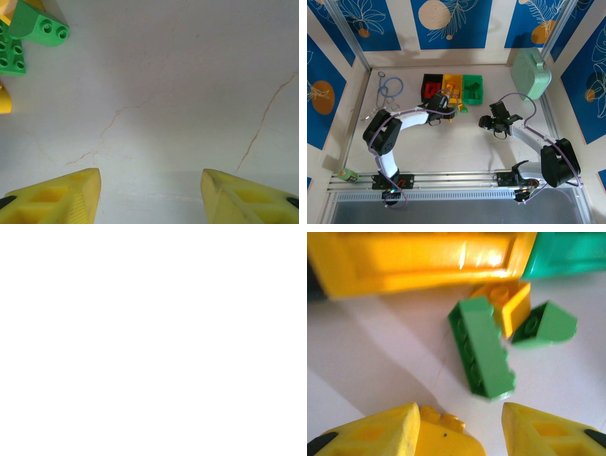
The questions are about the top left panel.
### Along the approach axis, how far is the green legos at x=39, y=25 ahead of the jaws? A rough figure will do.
4 inches

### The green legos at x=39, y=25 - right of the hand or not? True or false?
false

